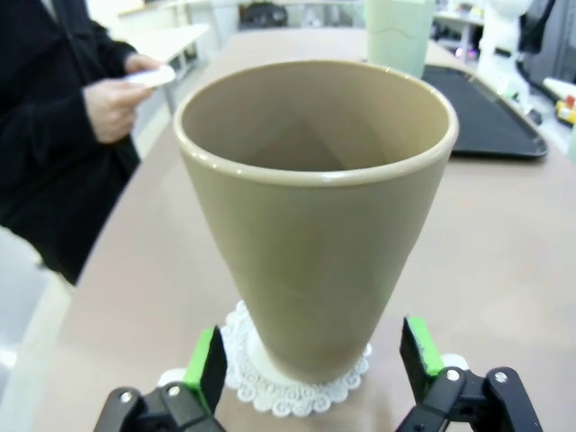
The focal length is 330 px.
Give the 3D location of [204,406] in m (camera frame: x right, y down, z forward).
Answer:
(-0.026, 0.058, 0.089)

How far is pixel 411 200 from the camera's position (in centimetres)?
7.6

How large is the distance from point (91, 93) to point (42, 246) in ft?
0.915

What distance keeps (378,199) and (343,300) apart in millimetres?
44

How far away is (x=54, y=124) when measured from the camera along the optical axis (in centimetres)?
32.7

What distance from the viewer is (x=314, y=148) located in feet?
0.487

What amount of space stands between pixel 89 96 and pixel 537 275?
1.742ft

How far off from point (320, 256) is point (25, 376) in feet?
5.176

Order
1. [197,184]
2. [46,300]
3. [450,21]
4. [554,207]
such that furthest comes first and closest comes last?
[450,21] → [46,300] → [554,207] → [197,184]

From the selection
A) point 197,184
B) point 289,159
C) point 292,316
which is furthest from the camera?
point 289,159

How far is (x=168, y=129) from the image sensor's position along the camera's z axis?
1.400 feet

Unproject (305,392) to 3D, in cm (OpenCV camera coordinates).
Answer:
(1.0, 10.2, 17.6)

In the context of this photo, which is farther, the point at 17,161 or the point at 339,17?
the point at 339,17

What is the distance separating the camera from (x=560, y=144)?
65.5 cm

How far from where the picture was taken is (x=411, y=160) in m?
0.068

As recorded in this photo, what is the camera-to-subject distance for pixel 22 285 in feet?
3.802

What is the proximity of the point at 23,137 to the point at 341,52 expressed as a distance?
637 mm

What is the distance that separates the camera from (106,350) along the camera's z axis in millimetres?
197

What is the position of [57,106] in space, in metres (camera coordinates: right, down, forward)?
(-0.298, -0.148, 0.330)

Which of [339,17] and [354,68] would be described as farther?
[339,17]

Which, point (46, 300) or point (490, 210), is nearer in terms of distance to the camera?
point (490, 210)

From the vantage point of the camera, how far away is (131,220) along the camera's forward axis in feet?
0.965

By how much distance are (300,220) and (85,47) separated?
1.798 feet
